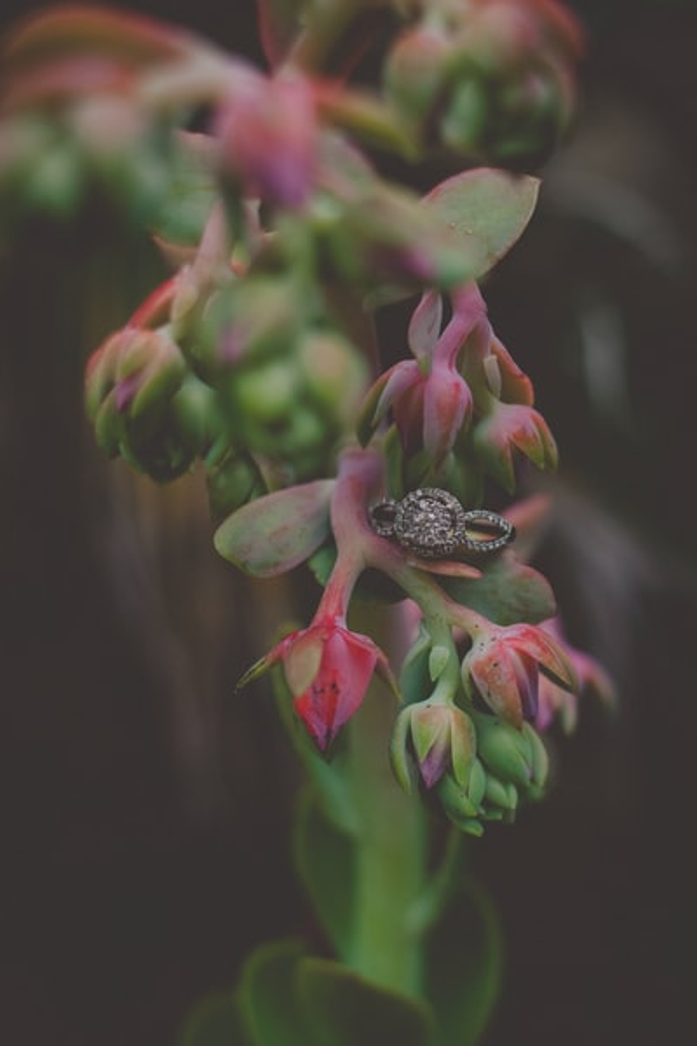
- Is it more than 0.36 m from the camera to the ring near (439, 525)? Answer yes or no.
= no
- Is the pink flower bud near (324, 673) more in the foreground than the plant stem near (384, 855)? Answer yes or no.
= yes
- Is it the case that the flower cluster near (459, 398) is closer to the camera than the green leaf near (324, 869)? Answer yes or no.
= yes
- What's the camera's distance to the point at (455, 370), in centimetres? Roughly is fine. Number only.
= 26
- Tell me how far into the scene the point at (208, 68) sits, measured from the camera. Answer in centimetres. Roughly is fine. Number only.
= 21
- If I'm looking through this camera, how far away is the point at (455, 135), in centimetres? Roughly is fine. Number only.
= 23
